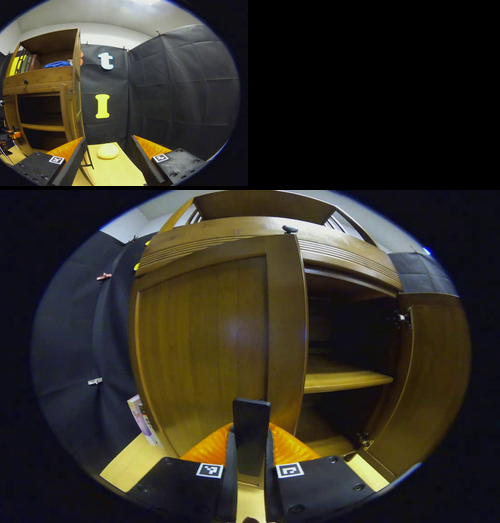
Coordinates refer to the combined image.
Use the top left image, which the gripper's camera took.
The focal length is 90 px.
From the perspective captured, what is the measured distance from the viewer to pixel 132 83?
3.831 feet

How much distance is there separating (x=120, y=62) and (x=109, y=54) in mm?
205

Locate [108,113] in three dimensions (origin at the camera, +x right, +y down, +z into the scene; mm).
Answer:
(-186, 279, 1027)

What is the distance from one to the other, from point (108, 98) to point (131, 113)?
37.3 centimetres

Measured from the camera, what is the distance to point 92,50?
0.99 meters

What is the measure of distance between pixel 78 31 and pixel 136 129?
49.32 inches

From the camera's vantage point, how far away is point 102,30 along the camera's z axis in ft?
3.85

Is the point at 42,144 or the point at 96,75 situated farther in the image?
the point at 96,75

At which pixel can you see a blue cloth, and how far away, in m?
(58, 64), 0.408 m

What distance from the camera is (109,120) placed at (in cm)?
103.0

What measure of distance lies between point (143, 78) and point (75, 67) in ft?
2.48

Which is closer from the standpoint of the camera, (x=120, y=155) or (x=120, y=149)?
(x=120, y=155)

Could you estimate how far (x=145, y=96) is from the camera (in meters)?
0.96

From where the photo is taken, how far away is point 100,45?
1.06 metres

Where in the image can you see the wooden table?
(111, 173)

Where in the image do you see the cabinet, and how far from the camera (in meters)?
(39, 78), 0.298 meters

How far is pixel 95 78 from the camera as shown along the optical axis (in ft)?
3.21

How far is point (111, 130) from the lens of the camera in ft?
3.40

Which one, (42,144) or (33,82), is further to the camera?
(42,144)

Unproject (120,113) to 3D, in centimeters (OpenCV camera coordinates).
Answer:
(-3.4, 29.5, 112.4)
